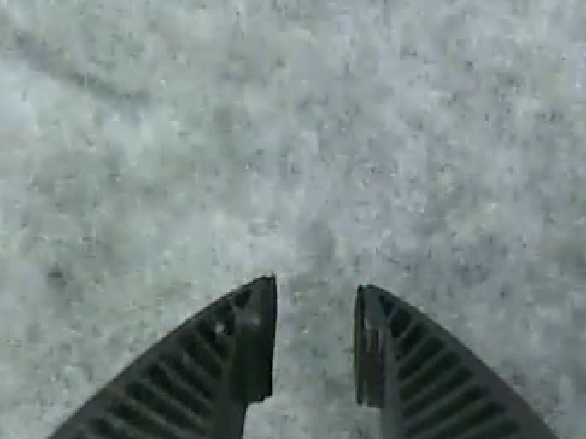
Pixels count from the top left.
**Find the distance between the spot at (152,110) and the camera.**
0.147 metres

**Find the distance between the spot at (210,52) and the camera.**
0.148 metres

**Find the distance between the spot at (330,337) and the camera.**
0.143 metres

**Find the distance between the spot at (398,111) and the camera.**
0.146 metres

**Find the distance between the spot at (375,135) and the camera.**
0.145 metres

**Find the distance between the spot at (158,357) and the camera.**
0.109 metres

